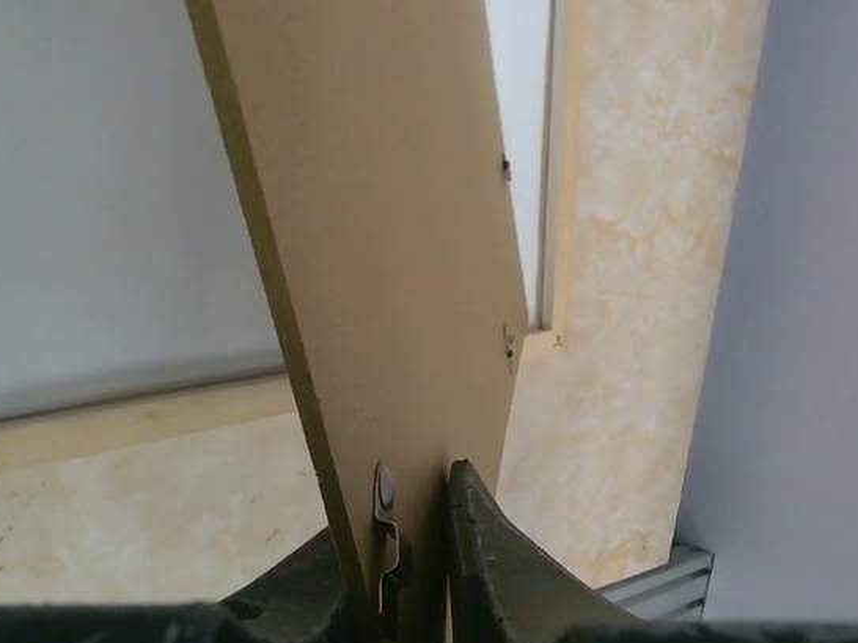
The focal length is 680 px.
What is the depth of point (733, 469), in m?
0.595
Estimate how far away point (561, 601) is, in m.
0.077
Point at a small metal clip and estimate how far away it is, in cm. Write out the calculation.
Pixel: (398, 574)
Endpoints: (390, 473), (396, 632)
Size in pixels = sqrt((396 - 390)**2 + (632 - 473)**2) = 159 px
Real size ~ 2.2 cm
Depth = focal length * real size / size in pixels = 680 * 2.2 / 159 = 9.4 cm
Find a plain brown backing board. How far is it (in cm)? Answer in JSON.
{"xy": [341, 140], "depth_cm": 10.0}
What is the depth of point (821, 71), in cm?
52.4
